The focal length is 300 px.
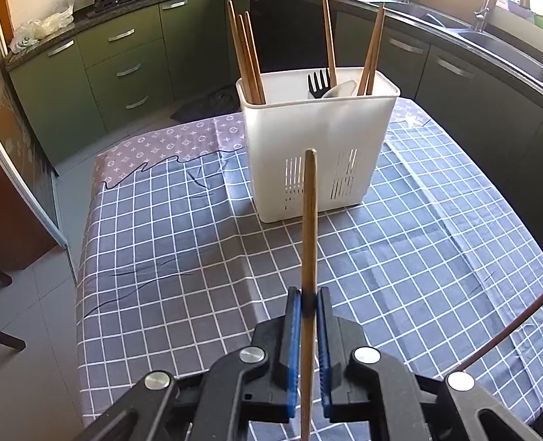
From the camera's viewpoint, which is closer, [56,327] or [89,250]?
[89,250]

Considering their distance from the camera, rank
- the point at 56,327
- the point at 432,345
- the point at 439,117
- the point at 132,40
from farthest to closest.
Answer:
1. the point at 132,40
2. the point at 56,327
3. the point at 439,117
4. the point at 432,345

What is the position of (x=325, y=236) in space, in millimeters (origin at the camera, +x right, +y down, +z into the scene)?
(61, 19, 337)

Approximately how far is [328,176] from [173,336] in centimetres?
22.7

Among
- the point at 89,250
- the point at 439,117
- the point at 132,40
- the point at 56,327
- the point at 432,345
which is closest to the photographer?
the point at 432,345

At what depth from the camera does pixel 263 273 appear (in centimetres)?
31.2

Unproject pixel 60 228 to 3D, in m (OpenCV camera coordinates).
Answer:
(-1.041, 0.036, 1.215)

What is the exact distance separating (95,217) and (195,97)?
1.693 metres

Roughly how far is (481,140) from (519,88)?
22.4 cm

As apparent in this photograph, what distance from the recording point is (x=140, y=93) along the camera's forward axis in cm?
155.2

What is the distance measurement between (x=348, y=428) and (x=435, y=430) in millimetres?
199

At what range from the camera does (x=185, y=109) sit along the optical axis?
180.6 cm

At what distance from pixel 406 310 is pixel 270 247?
16.2cm

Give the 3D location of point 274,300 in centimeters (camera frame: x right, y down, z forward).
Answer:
(0.2, 7.9, 29.2)

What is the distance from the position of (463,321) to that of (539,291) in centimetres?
14.4

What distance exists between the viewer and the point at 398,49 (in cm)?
80.6

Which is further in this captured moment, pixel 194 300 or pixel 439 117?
pixel 439 117

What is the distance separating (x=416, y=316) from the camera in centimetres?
27.2

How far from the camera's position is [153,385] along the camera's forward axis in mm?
66

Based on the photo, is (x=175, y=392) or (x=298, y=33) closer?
(x=175, y=392)

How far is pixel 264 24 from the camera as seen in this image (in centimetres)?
127.2

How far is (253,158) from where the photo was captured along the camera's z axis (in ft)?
0.890

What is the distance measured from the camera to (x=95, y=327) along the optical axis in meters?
0.274
